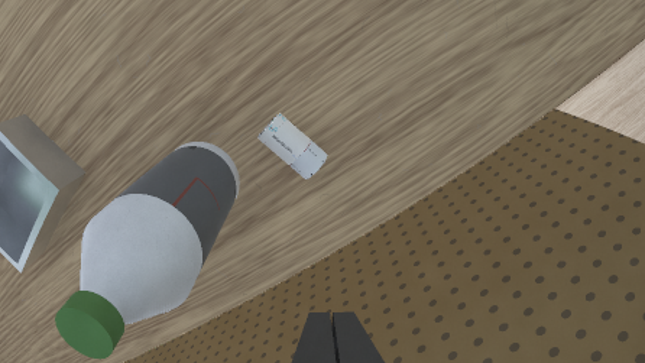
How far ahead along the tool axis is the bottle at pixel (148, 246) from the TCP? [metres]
approximately 0.056 m

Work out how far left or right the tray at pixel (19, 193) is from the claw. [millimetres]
left by 311 mm

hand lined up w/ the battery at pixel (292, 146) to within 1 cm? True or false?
false

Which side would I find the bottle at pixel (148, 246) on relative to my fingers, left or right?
left

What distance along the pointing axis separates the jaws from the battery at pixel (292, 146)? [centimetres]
approximately 17.5 cm

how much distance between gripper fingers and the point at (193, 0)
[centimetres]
approximately 25.7 cm

